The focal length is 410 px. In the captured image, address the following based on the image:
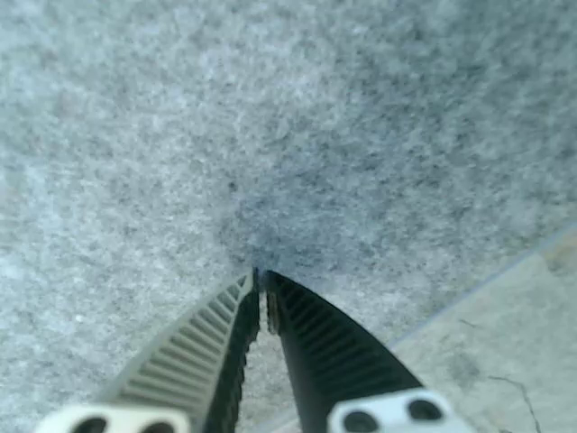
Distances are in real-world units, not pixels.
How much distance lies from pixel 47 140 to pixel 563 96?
4.56 inches

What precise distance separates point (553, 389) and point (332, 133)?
14.9 centimetres

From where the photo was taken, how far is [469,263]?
0.395ft

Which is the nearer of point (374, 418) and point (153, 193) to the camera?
point (374, 418)

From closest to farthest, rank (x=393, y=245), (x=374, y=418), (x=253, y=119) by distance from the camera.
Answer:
(x=374, y=418)
(x=253, y=119)
(x=393, y=245)

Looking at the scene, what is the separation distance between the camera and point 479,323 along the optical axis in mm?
136

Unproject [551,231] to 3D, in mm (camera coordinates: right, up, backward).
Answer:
(74, -4, -115)

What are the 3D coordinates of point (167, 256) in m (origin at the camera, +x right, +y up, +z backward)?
(-0.033, -0.011, -0.111)

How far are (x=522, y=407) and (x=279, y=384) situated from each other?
0.105 metres

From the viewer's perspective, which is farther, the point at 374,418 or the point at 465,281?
the point at 465,281

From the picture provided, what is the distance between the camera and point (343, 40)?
82mm

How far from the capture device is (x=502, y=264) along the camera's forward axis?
0.399ft

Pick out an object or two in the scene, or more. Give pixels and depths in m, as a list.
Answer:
- grey mat (289, 135): 0.093 m

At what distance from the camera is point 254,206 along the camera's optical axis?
0.340 feet

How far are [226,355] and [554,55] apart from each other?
0.095 meters

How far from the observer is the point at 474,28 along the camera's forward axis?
0.083 metres

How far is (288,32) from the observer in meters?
0.081

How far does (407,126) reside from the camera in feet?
0.309
